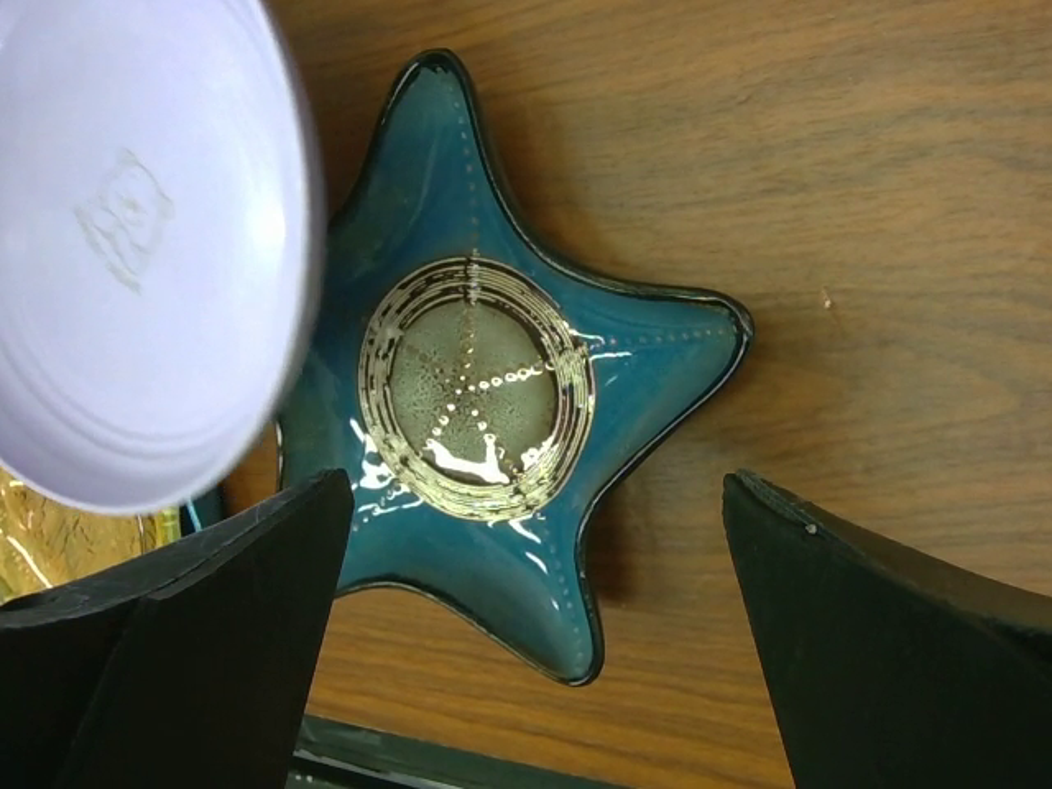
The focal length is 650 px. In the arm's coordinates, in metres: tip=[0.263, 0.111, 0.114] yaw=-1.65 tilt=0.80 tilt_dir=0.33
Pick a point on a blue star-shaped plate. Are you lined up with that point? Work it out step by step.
Blue star-shaped plate: at (493, 411)
Where the gripper would land, going straight down: (619, 426)
Offset right in the picture ≈ -0.056 m
Offset up in the picture ≈ -0.001 m
Picture right, in the arm's axes = (cos(yaw), sin(yaw)) = (cos(-1.65), sin(-1.65)) = (-0.079, -0.997)
Picture up, in the arm's axes = (-sin(yaw), cos(yaw)) = (0.997, -0.079)
Move = offset right × picture right + offset up × picture up = -0.056 × (-0.079, -0.997) + (-0.001) × (0.997, -0.079) = (0.003, 0.056) m
Goal = tip + move = (0.263, 0.111) + (0.003, 0.056) = (0.266, 0.167) m
Length of the move = √(0.003² + 0.056²) = 0.056 m
Lined up (within 0.02 m)? 0.056 ≥ 0.02, so no
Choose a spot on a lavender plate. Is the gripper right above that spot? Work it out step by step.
Lavender plate: at (148, 247)
Where the gripper would land, going straight down: (619, 426)
Offset right in the picture ≈ -0.145 m
Offset up in the picture ≈ 0.059 m
Picture right, in the arm's axes = (cos(yaw), sin(yaw)) = (cos(-1.65), sin(-1.65)) = (-0.079, -0.997)
Picture up, in the arm's axes = (-sin(yaw), cos(yaw)) = (0.997, -0.079)
Move = offset right × picture right + offset up × picture up = -0.145 × (-0.079, -0.997) + 0.059 × (0.997, -0.079) = (0.070, 0.140) m
Goal = tip + move = (0.263, 0.111) + (0.070, 0.140) = (0.333, 0.251) m
Length of the move = √(0.070² + 0.140²) = 0.157 m
Lined up (within 0.02 m)? 0.157 ≥ 0.02, so no
